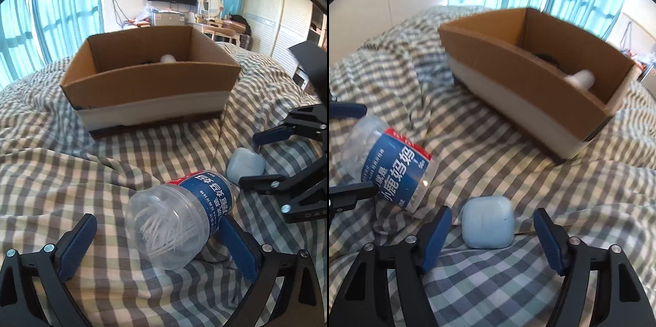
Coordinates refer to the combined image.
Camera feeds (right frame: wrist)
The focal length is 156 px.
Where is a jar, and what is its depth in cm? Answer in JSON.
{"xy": [393, 164], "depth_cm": 10.0}
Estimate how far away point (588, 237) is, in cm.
10.1
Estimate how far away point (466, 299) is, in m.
0.067
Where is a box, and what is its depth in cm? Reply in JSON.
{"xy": [533, 83], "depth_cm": 10.9}
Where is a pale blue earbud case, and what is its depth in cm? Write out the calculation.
Pixel: (487, 222)
Opposite edges: (460, 224), (515, 220)
Apparent span = sqrt((515 - 460)**2 + (224 - 220)**2) = 55 px
Physical span ~ 4.7 cm
Depth = focal length * physical span / apparent span = 156 * 4.7 / 55 = 13.3 cm
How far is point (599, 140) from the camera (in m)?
0.173
